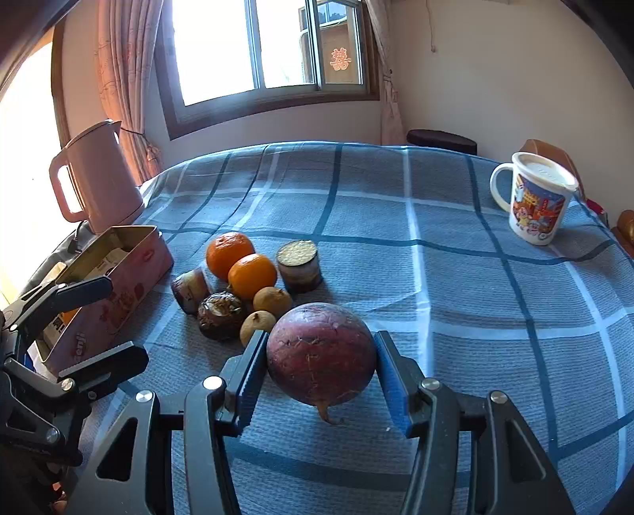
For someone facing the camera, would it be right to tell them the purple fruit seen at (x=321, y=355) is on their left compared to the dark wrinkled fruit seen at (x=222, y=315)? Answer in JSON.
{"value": "yes"}
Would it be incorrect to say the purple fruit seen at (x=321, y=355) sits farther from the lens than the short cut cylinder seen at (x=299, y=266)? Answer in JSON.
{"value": "yes"}
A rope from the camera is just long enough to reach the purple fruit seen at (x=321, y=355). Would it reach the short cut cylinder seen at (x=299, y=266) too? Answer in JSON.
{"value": "no"}
